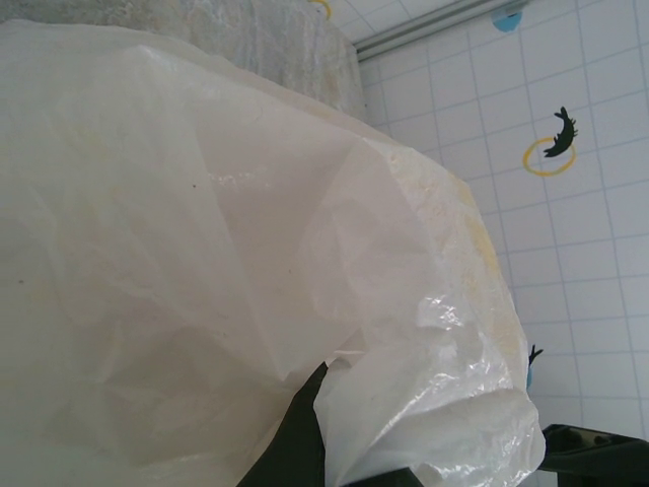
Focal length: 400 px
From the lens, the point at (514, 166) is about 709 mm away.
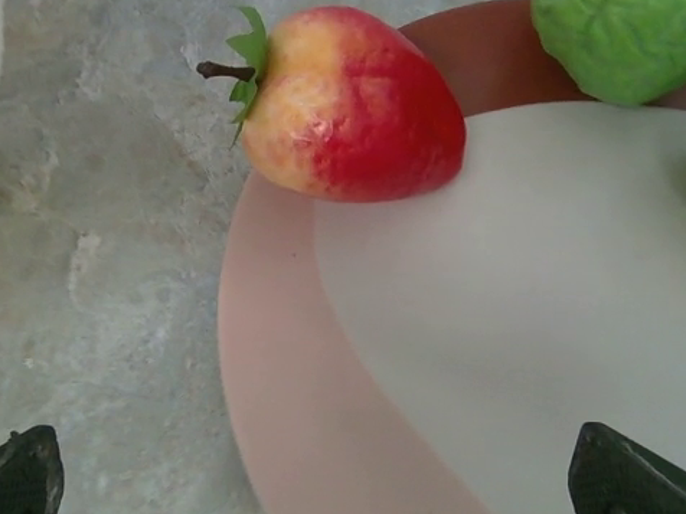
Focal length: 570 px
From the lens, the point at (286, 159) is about 162 mm away.
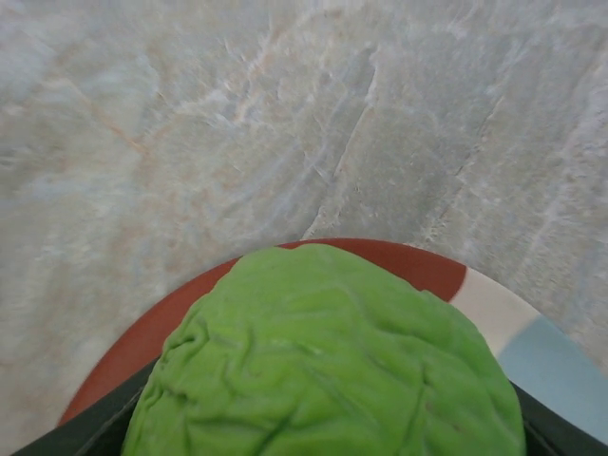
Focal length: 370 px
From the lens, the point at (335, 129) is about 197 mm away.
